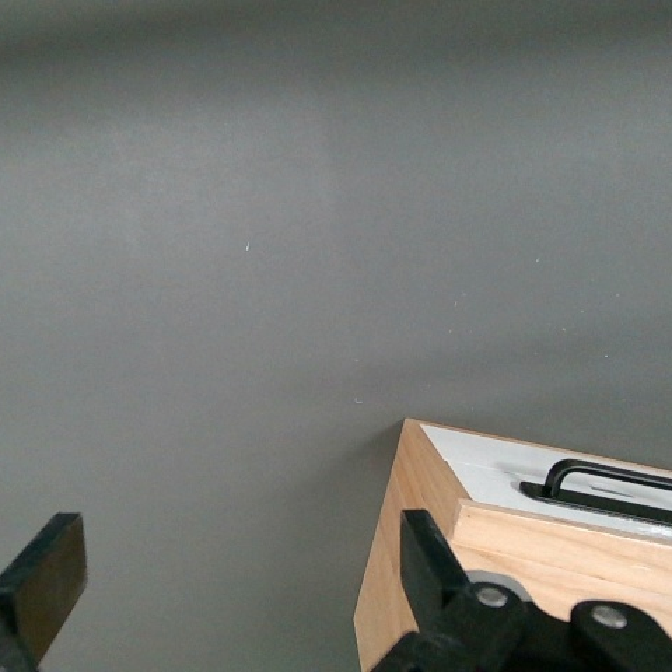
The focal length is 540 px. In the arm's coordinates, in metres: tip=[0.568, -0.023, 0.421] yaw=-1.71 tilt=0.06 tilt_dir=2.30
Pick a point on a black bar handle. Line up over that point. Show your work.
Black bar handle: pixel (564, 468)
Going straight down, the gripper lands at: (285, 344)
Error right in the picture ~ 0.228 m
Error up in the picture ~ -0.081 m
Picture right, in the arm's axes = (cos(yaw), sin(yaw)) = (cos(-1.71), sin(-1.71)) = (-0.139, -0.990)
Picture up, in the arm's axes = (-sin(yaw), cos(yaw)) = (0.990, -0.139)
Move = error right * picture right + error up * picture up = 0.228 * (-0.139, -0.990) + (-0.081) * (0.990, -0.139) = (-0.112, -0.214) m
New position = tip + move = (0.568, -0.023) + (-0.112, -0.214) = (0.456, -0.237) m
Length of the move = sqrt((-0.112)**2 + (-0.214)**2) = 0.242 m
Lined up to begin with (within 0.02 m)? 0.242 >= 0.02, so no
